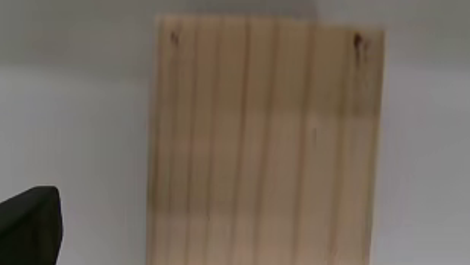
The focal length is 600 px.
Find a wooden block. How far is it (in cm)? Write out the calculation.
Pixel: (265, 104)
Opposite edges: (148, 240), (367, 252)
Apparent span = √((367 - 148)² + (252 - 240)²) = 219 px
True span ≈ 3.5 cm
Distance = focal length × true span / apparent span = 600 × 3.5 / 219 = 9.6 cm
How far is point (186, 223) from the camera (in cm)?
9.4
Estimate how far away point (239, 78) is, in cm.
9.2
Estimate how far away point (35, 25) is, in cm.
14.9
